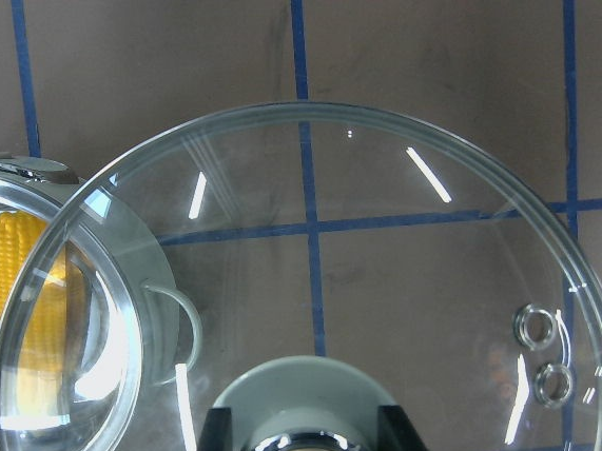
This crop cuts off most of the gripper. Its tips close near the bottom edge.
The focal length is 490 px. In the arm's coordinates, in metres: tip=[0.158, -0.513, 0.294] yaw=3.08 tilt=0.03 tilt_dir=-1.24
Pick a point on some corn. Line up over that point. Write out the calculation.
Corn: pixel (17, 232)
Spot straight below the gripper: (304, 432)
Gap right in the picture ≈ -0.193 m
Gap up in the picture ≈ 0.064 m
Picture right, in the arm's axes = (cos(yaw), sin(yaw)) = (cos(3.08), sin(3.08)) = (-0.998, 0.062)
Picture up, in the arm's axes = (-sin(yaw), cos(yaw)) = (-0.062, -0.998)
Move = gap right × picture right + gap up × picture up = -0.193 × (-0.998, 0.062) + 0.064 × (-0.062, -0.998) = (0.189, -0.076) m
Target = tip + move = (0.158, -0.513) + (0.189, -0.076) = (0.347, -0.589) m
Distance to move = √(0.189² + (-0.076)²) = 0.204 m
Lined up before the move (within 0.02 m)? 0.204 ≥ 0.02, so no
